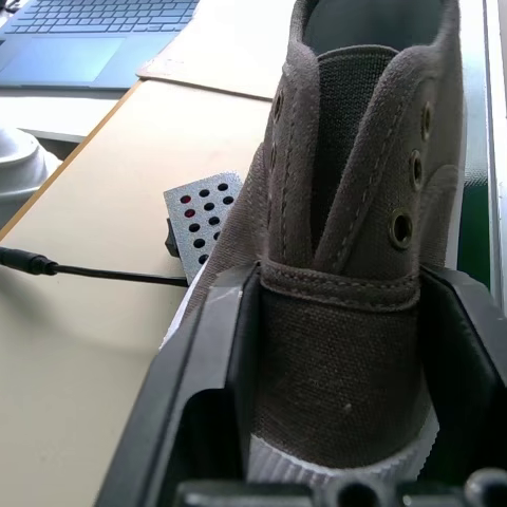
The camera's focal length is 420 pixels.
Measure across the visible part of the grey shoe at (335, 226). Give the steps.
Physical size ~ 5.9 cm
Endpoints: (231, 212), (446, 241)
Apparent size = sqrt((446 - 231)**2 + (241 - 212)**2) = 217 px
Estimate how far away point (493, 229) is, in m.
0.150
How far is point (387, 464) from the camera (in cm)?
8.1
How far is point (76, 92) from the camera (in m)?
0.454
